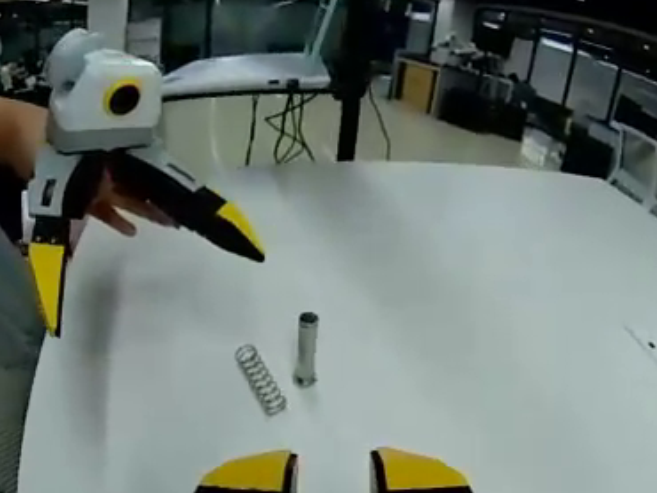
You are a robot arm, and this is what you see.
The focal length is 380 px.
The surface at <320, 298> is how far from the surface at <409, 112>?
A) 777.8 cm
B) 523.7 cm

B

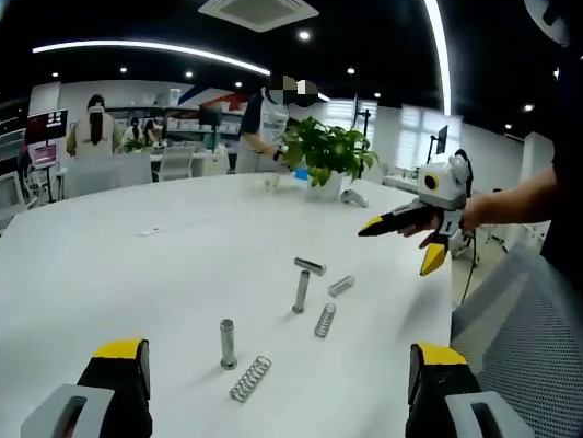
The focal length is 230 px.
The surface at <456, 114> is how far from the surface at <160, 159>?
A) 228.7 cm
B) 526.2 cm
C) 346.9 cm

B

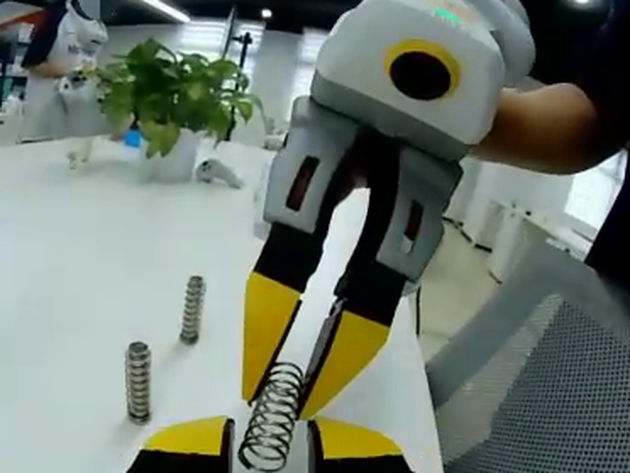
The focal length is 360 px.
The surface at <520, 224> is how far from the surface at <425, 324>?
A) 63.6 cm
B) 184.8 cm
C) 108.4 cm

B

